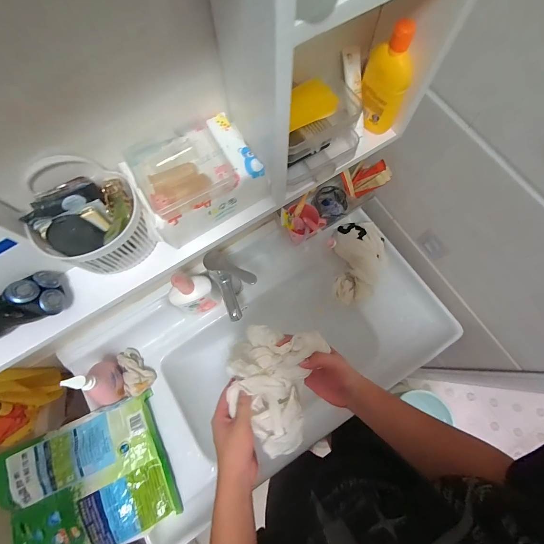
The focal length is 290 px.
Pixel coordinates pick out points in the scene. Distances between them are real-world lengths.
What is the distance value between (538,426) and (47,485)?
1841 millimetres

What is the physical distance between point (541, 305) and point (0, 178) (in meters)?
0.795

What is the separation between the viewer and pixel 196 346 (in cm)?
76.0

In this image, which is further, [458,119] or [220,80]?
[458,119]

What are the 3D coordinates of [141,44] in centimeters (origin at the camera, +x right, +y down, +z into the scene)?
(-14.2, -24.7, 31.5)

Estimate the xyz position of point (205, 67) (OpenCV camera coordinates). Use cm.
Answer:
(-7.8, -24.1, 34.2)

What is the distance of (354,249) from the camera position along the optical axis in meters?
0.712

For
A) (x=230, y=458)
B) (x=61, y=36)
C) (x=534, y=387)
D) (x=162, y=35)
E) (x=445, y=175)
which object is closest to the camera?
(x=61, y=36)

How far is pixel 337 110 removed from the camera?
39.9 cm

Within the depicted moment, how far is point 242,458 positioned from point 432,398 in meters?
0.997

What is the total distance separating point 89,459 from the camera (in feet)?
1.909

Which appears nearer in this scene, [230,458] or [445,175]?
[230,458]

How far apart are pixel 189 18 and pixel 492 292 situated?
67.2cm

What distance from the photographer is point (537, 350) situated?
562 millimetres

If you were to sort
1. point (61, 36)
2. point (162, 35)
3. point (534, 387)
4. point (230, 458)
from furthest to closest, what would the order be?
1. point (534, 387)
2. point (230, 458)
3. point (162, 35)
4. point (61, 36)

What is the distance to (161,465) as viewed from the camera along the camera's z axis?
604 mm

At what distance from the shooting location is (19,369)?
0.618m

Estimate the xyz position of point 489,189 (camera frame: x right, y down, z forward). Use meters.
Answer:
(0.351, -0.133, 0.469)

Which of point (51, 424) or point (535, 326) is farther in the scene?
point (51, 424)

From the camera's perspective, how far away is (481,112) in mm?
430

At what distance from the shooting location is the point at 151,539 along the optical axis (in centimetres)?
55.4

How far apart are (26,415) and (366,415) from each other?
0.703 metres

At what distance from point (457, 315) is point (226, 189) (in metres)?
0.647
